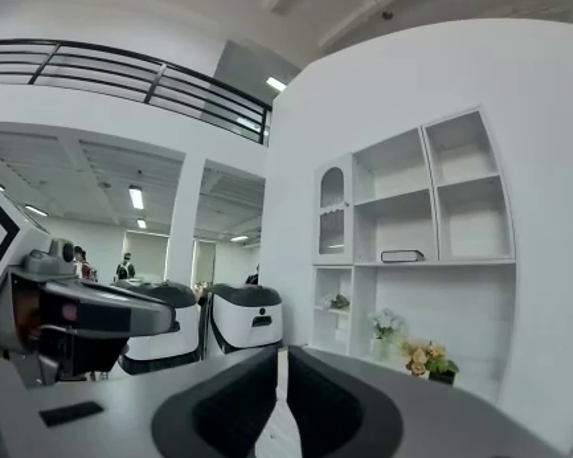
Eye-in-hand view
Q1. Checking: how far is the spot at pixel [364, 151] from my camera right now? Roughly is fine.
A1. roughly 42 inches

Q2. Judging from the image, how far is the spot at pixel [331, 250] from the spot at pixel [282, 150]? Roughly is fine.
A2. roughly 63 inches

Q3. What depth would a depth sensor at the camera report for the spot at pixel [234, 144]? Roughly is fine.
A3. roughly 91 inches

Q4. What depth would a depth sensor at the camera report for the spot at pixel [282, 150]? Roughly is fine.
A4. roughly 90 inches

